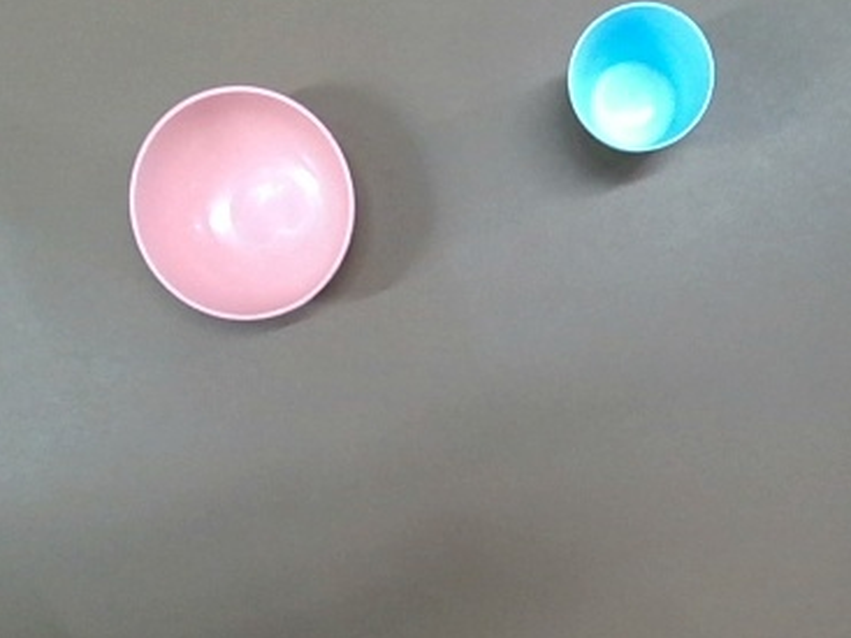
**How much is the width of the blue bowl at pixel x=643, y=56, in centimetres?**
8.1 cm

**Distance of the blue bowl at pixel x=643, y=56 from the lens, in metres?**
0.531 m

